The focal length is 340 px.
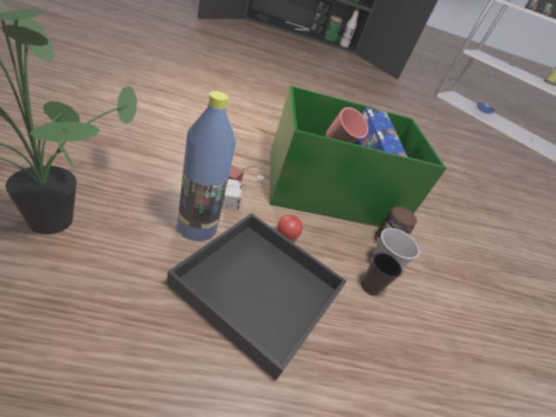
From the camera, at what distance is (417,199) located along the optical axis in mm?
868

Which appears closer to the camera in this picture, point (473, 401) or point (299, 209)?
point (473, 401)

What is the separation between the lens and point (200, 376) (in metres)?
0.53

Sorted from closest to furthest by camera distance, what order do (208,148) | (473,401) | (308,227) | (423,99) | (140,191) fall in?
(208,148)
(473,401)
(140,191)
(308,227)
(423,99)

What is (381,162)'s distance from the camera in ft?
2.60

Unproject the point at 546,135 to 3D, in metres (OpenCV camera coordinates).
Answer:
(1.651, -0.452, 2.085)

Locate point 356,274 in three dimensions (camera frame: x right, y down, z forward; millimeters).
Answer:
(180, 152, 776)

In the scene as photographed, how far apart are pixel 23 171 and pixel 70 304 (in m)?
0.26

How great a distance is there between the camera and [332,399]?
554 millimetres

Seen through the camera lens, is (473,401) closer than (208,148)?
No

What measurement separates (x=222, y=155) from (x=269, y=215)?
288mm

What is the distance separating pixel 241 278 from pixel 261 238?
0.409ft

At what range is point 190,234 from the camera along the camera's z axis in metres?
0.71

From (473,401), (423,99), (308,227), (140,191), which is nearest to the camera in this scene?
(473,401)

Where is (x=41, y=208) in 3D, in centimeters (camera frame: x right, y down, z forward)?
(-40.6, 0.1, 58.1)

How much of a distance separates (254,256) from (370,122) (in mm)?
466

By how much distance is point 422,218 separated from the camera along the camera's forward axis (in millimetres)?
1023

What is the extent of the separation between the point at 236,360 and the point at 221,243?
0.798 feet

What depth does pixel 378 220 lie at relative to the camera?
915 mm

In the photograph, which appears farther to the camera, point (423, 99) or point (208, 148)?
point (423, 99)

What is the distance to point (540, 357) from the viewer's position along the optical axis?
0.74 m

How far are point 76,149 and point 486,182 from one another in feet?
4.66

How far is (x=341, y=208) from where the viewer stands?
88.5 centimetres
